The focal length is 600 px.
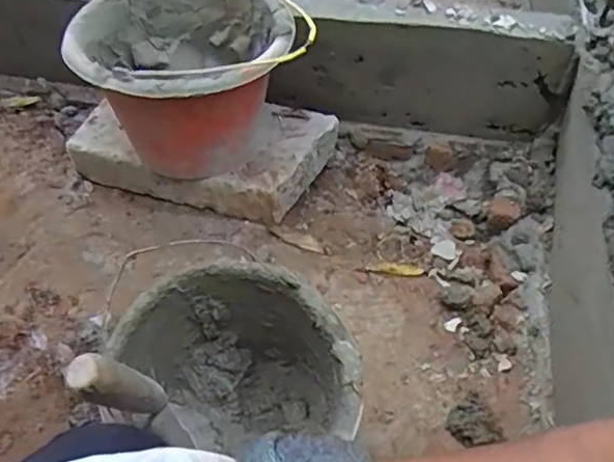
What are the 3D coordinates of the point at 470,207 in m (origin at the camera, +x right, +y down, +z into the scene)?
(0.262, -0.039, 0.983)

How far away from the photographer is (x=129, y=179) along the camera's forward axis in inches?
36.86

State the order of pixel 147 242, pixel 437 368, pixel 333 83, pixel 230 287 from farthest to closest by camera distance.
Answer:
1. pixel 333 83
2. pixel 147 242
3. pixel 437 368
4. pixel 230 287

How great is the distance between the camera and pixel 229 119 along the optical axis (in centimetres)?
78.1

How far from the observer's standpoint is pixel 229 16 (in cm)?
87.7

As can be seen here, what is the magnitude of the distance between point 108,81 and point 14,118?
1.798 ft

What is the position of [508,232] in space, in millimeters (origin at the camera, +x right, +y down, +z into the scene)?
(294, 1, 897)

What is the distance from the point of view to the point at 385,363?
763 millimetres

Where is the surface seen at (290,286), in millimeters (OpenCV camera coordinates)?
(-17, 58, 630)

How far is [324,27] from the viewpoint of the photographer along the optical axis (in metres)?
0.894

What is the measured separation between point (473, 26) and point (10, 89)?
887 mm

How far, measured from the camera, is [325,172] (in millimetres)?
1009

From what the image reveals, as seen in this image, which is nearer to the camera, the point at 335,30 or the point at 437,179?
the point at 335,30

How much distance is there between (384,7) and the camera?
922mm

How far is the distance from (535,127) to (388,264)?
33.2 cm

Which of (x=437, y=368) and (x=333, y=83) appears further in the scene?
(x=333, y=83)

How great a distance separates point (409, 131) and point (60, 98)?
67.3cm

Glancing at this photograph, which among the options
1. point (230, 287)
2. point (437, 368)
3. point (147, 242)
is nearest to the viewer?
point (230, 287)

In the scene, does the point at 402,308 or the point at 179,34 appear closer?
the point at 402,308

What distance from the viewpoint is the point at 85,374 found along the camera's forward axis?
44.0 centimetres

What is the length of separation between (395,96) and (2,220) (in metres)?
0.658

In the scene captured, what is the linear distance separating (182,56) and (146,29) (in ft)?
0.218

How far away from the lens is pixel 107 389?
0.452m
